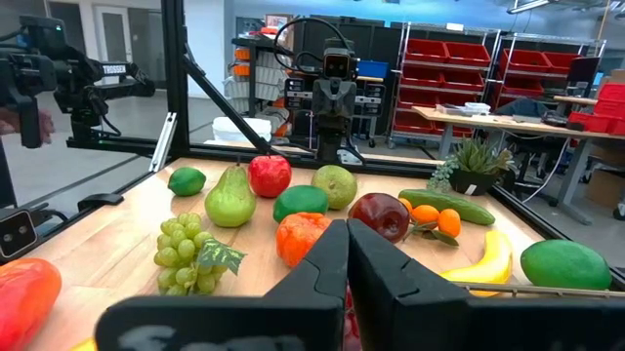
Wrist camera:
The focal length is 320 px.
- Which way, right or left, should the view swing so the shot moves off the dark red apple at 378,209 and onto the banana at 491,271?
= right
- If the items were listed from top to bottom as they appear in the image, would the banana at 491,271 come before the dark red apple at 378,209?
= no
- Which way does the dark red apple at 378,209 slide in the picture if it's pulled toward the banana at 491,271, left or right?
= right
